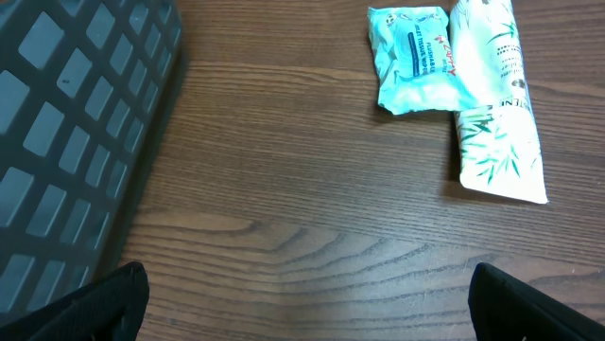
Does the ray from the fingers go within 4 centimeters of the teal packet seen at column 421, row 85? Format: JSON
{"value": false}

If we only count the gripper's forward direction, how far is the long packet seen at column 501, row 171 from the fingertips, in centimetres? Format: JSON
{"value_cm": 13.2}

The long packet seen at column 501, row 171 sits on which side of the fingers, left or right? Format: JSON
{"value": "right"}

